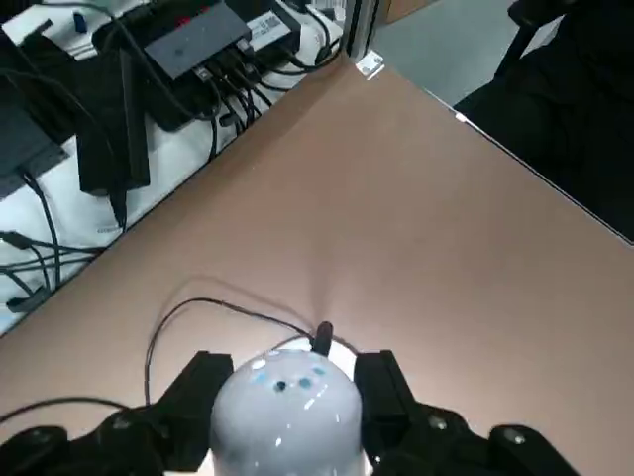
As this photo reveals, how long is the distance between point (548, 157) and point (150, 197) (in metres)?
0.798

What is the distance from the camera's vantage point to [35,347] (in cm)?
44.3

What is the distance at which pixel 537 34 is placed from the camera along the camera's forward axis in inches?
59.73

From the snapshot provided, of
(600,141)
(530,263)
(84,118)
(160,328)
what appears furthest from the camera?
(600,141)

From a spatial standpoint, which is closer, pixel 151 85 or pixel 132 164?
pixel 132 164

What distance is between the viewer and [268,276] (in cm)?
49.4

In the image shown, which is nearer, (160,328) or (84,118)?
(160,328)

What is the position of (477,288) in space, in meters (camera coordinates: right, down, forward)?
(0.211, 0.061, 0.511)

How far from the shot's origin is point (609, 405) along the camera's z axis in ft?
1.556

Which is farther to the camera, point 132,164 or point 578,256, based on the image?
point 578,256

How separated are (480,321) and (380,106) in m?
0.349

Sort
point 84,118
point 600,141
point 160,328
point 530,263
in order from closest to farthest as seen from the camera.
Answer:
point 160,328
point 84,118
point 530,263
point 600,141

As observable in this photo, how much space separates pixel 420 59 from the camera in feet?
5.271

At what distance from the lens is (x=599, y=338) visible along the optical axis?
0.502 m

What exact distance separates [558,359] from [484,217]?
0.680ft

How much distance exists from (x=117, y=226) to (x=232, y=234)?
0.499 ft

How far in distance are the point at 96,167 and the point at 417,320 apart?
457 mm

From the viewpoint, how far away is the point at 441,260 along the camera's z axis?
1.708ft

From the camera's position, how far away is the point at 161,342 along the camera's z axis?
456 millimetres

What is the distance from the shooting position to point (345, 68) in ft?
2.009

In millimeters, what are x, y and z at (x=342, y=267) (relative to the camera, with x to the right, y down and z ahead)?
(29, 33, 506)

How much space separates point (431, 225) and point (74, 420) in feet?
1.626

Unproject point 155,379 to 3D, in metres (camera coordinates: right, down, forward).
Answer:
(-0.192, 0.159, 0.443)
